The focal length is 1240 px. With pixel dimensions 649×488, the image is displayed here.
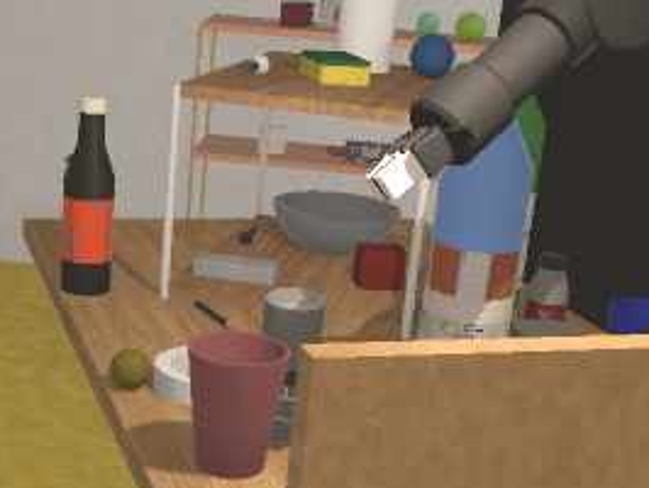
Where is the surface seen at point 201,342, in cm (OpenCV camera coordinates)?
(-10.4, 8.3, 104.0)

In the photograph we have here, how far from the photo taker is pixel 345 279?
1.561 metres

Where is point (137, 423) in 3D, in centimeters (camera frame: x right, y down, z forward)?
(-16.9, 16.3, 110.7)

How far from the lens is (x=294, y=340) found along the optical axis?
1.062 meters

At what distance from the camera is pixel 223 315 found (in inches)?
55.99

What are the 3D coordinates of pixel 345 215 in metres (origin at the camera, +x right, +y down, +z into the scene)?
(0.028, -0.039, 1.759)

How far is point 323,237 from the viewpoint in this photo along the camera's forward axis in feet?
5.312

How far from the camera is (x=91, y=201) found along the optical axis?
141.3cm

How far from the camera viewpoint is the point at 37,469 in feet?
8.980

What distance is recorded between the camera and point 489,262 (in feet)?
3.938

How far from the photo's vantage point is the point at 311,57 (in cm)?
152.0

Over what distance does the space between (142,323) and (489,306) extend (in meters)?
0.395

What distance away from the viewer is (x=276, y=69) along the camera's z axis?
62.66 inches
